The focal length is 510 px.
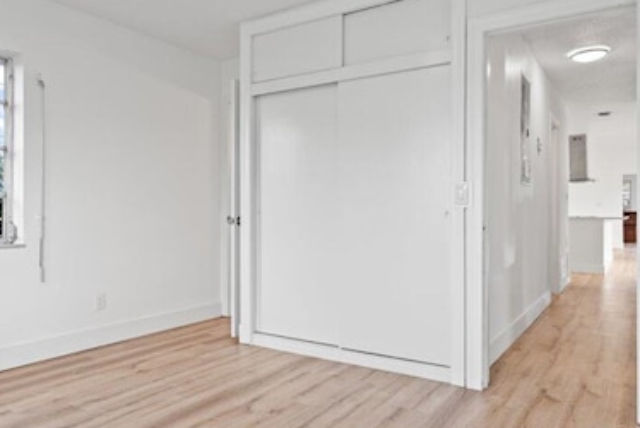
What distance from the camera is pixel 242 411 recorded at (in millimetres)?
2713

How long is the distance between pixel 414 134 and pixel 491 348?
5.14 feet

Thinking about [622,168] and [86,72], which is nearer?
[86,72]

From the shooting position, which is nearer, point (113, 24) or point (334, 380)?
point (334, 380)

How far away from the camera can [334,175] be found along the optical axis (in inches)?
149

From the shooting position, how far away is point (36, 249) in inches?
143

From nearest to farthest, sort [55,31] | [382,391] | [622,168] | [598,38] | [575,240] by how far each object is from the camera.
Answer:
[382,391]
[55,31]
[598,38]
[575,240]
[622,168]

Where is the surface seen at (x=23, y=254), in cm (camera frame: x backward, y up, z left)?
(-356, -28, 211)

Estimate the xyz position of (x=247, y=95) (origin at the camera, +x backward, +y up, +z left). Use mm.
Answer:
(-4125, 968, 598)

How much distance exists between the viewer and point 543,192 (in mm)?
5614

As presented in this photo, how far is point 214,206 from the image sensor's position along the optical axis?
5.20 metres

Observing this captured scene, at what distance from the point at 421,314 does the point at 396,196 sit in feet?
2.58

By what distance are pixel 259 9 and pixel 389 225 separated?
1.94m

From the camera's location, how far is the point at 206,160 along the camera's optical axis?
509 cm

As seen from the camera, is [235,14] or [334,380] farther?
[235,14]

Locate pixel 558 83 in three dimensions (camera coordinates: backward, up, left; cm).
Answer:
(-615, 155, -282)

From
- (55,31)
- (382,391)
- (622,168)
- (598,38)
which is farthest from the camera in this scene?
(622,168)

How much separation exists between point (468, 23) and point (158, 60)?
9.15 feet

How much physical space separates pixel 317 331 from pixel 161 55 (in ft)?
9.33

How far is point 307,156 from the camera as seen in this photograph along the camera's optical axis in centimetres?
392

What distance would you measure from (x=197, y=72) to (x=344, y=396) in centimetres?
345

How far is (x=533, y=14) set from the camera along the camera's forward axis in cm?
293

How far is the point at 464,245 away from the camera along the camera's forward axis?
3.15m
